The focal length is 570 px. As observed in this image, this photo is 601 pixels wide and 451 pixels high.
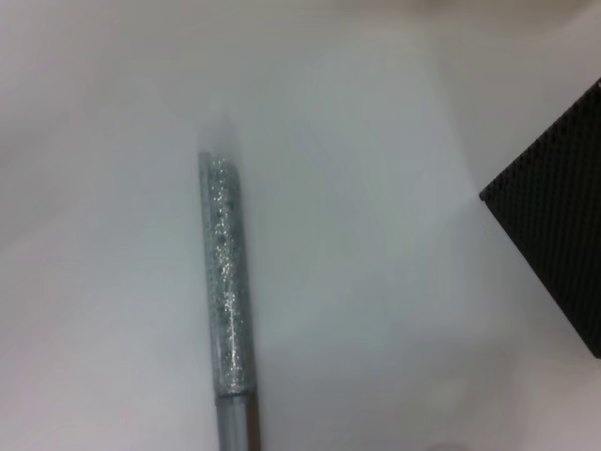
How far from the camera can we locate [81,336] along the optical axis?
195 mm

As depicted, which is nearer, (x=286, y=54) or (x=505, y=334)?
(x=505, y=334)

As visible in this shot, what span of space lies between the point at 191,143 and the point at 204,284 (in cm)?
5.5

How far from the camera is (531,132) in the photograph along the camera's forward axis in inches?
8.82

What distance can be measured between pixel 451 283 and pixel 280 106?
0.308 ft

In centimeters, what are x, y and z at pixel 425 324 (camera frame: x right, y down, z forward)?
(4.2, 3.4, 20.1)

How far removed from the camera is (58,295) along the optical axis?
0.199 meters

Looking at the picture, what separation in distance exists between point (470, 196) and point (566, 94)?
0.060 m

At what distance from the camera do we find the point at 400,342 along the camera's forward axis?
0.654ft

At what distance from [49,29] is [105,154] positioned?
0.195 feet

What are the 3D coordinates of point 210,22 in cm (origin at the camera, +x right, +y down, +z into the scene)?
(-3.9, -8.3, 23.2)

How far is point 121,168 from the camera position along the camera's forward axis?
21.3 cm

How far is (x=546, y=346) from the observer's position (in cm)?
20.1

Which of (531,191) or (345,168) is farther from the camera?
(345,168)

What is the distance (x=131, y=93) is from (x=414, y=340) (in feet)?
0.464

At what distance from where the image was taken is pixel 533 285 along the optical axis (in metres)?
0.207

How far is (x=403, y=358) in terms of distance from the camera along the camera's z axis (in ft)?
0.649

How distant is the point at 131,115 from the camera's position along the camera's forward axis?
219 millimetres

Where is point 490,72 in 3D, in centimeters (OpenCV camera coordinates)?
(7.4, -6.2, 23.1)

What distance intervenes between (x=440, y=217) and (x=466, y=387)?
2.40 inches
